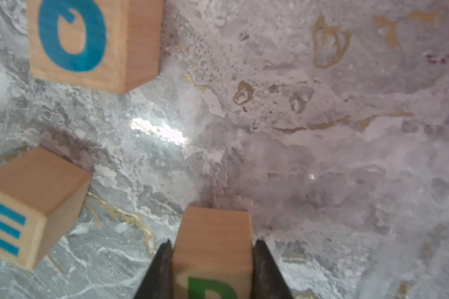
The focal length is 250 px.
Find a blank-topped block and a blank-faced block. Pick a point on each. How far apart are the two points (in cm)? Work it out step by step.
Blank-topped block: pixel (28, 198), depth: about 9.2 cm
Blank-faced block: pixel (211, 259), depth: about 8.5 cm
Offset in the image plane: about 7.0 cm
Depth offset = 9.2 - 8.5 = 0.7 cm
Total distance = sqrt(offset in the image plane^2 + depth offset^2) = sqrt(7.0^2 + 0.7^2) = 7.0 cm
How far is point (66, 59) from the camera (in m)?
0.071
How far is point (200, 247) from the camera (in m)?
0.089
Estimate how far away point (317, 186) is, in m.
0.103
